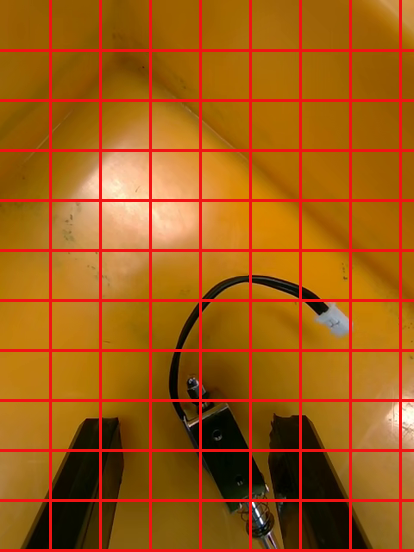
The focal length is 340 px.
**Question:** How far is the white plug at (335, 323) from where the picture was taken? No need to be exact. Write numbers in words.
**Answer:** three inches

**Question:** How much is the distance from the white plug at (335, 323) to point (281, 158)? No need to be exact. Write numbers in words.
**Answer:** two inches

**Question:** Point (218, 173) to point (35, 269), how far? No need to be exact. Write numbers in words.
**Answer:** three inches

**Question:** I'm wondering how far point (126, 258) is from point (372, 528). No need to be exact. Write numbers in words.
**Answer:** five inches

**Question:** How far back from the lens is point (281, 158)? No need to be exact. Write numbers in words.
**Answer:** four inches

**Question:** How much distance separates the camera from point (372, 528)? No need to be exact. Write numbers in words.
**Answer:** five inches

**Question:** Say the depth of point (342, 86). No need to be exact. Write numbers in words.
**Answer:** three inches

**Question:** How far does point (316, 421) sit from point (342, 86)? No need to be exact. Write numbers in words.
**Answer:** four inches

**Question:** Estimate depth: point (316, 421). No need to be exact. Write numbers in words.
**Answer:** five inches

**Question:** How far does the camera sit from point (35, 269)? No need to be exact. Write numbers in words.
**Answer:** four inches

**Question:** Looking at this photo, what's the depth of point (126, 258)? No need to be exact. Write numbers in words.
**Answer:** four inches

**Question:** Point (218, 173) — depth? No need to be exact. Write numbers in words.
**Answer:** five inches

